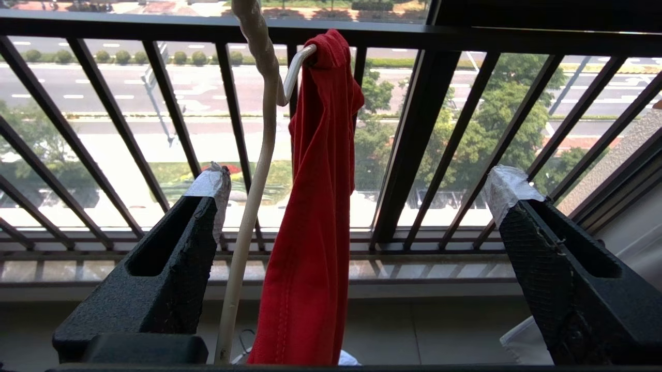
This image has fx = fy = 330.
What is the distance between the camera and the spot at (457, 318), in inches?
52.0
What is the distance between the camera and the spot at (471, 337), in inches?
50.6
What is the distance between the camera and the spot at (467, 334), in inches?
50.7
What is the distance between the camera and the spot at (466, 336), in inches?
50.6
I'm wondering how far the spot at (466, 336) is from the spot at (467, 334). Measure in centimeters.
1.0
